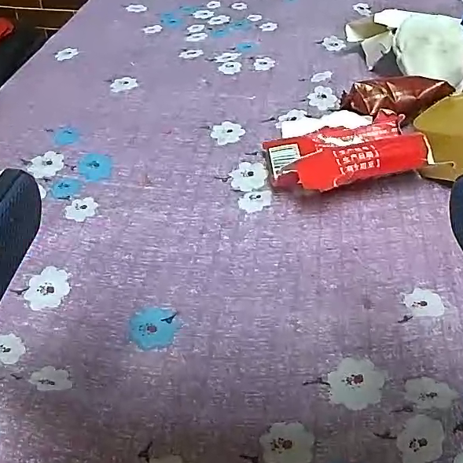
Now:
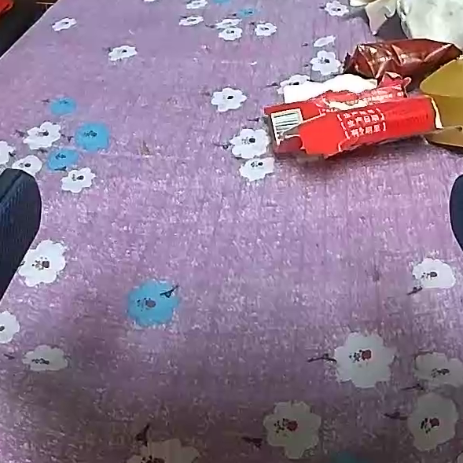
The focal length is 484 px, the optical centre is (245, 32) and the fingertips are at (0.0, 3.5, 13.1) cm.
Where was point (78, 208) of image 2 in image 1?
[81, 236]
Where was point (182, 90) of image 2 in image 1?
[183, 123]
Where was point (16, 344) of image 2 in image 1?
[22, 365]
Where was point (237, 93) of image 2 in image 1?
[236, 126]
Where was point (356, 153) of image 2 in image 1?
[350, 187]
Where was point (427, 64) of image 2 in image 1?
[420, 101]
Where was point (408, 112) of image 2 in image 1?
[401, 148]
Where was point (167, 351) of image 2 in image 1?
[168, 373]
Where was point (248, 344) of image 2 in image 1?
[244, 367]
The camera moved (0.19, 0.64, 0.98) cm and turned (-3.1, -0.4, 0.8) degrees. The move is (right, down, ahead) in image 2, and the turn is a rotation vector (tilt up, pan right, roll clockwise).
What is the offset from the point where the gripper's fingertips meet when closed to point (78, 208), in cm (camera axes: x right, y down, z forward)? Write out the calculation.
Match in image 1: (81, 236)
Lens distortion: too large to triangulate
Depth by eye ~ 22.1 cm
Right of the camera ~ -8.4 cm
Down from the camera ~ 8.9 cm
From the fingertips = (right, down, depth) - fingertips = (-8.4, 8.9, 22.1) - (0.0, 3.5, 13.1) = (-8.4, 5.4, 9.0) cm
Between the fingers? no
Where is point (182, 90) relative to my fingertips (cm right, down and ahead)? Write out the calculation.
Match in image 1: (183, 123)
Lens distortion: small
With the camera's turn undone = (183, 123) rotated by (3.1, 0.4, -0.8) degrees = (188, 97)
Disparity in y = 97 - 90 = 7 px, too small to triangulate
Depth by eye ~ 32.2 cm
Right of the camera = (x - centre x) * depth / focal length = (182 - 245) * 32.2 / 484 = -4.2 cm
Down from the camera = (y - centre y) * depth / focal length = (90 - 32) * 32.2 / 484 = 3.9 cm
From the fingertips = (right, down, depth) - fingertips = (-4.2, 3.9, 32.2) - (0.0, 3.5, 13.1) = (-4.2, 0.4, 19.1) cm
Between the fingers? no
